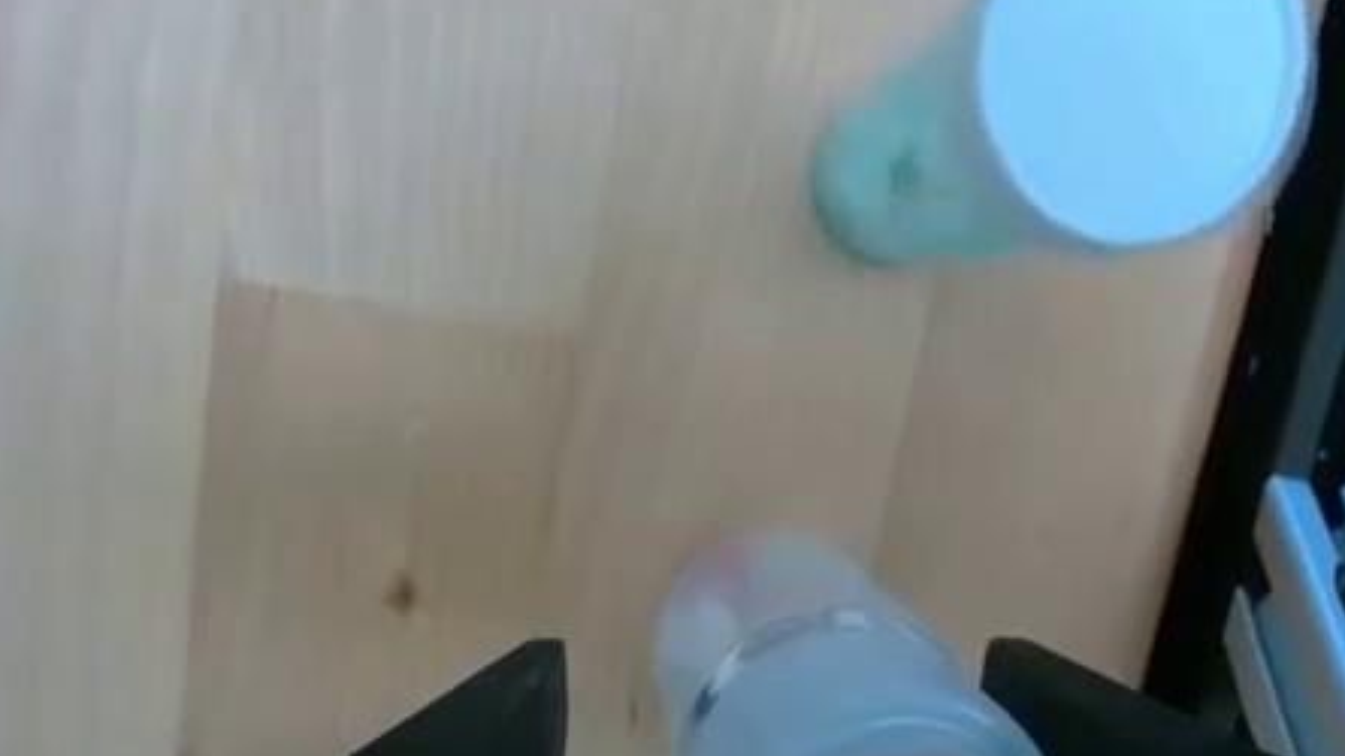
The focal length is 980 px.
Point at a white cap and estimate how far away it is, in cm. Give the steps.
Pixel: (1144, 55)
Endpoints: (977, 105), (1301, 105)
Apparent size = 1301 − 977 = 324 px
Real size ≈ 2.5 cm
Depth = focal length × real size / apparent size = 980 × 2.5 / 324 = 7.6 cm
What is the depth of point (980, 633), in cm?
14.7
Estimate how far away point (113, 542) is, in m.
0.131
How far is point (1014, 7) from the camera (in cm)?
7.0
